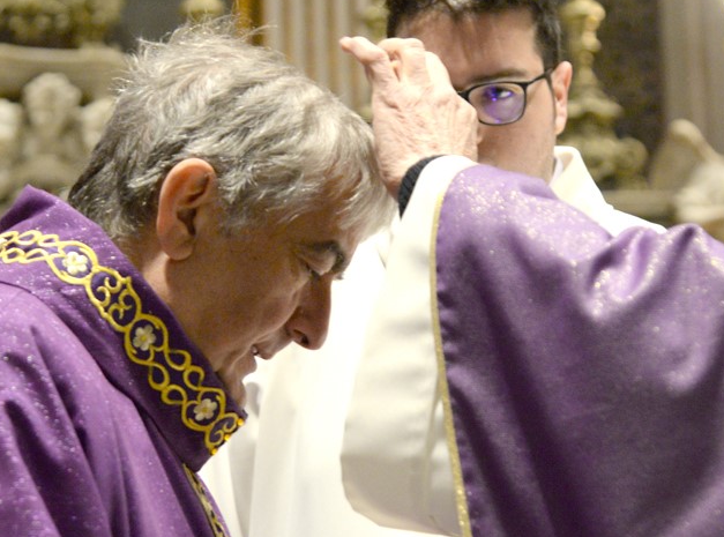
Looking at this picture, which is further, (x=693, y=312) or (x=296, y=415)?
(x=296, y=415)

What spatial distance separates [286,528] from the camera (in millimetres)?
2814

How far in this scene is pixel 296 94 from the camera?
6.38 feet

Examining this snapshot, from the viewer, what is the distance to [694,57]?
6477 millimetres

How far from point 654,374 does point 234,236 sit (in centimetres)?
59

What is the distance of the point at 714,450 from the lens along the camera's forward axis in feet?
5.65

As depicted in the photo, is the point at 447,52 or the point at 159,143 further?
the point at 447,52

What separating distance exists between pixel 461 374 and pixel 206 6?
393cm

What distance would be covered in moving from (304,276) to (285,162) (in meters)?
0.19

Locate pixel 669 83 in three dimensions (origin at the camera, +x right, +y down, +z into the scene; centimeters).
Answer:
(145, -87, 657)

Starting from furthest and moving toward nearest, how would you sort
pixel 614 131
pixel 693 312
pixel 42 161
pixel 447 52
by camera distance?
pixel 614 131 > pixel 42 161 > pixel 447 52 > pixel 693 312

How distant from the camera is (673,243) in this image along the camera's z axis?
1.86m

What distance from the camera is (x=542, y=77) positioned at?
296 centimetres

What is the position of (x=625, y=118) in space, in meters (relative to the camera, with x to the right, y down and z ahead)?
(1.25, -0.71, 6.60)

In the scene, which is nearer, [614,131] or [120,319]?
[120,319]

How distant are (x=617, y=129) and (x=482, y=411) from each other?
16.3ft

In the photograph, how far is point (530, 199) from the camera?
1919 millimetres

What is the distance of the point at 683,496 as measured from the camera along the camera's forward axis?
5.64ft

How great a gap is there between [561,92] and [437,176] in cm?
118

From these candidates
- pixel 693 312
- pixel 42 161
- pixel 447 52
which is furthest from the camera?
pixel 42 161

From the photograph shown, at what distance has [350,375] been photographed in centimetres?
294

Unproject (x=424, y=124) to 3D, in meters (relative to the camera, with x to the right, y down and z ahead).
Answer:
(0.09, -0.21, 2.07)

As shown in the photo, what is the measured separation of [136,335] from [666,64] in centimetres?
520
